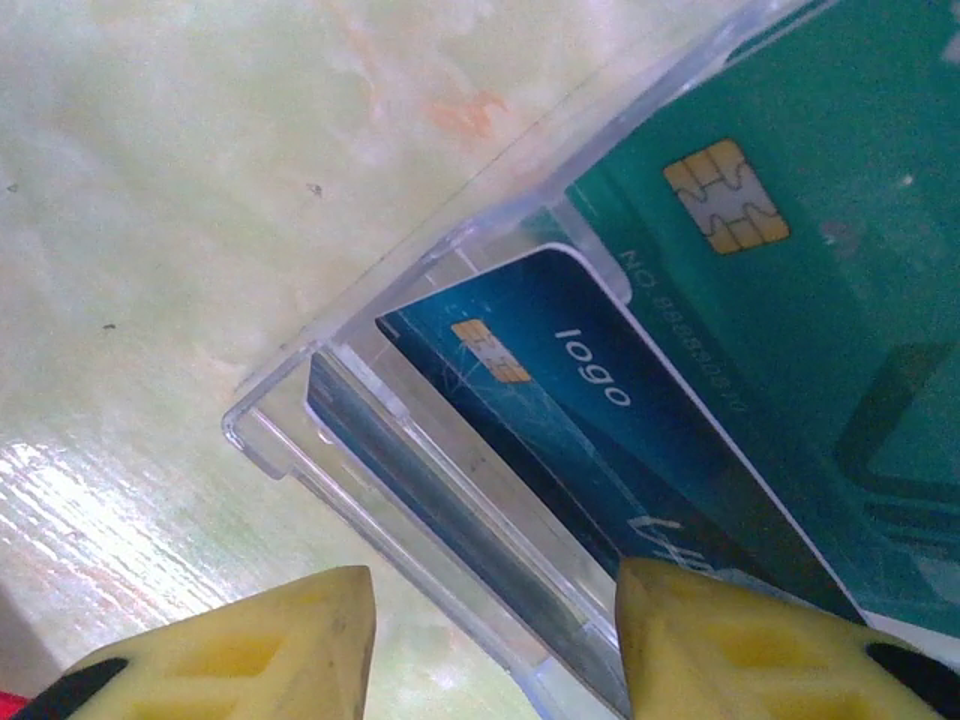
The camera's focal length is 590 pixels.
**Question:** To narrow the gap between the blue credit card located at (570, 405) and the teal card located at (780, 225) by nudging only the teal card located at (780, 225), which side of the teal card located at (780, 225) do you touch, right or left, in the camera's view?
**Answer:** right

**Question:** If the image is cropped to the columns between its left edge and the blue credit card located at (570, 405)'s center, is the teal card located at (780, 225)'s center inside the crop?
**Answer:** no

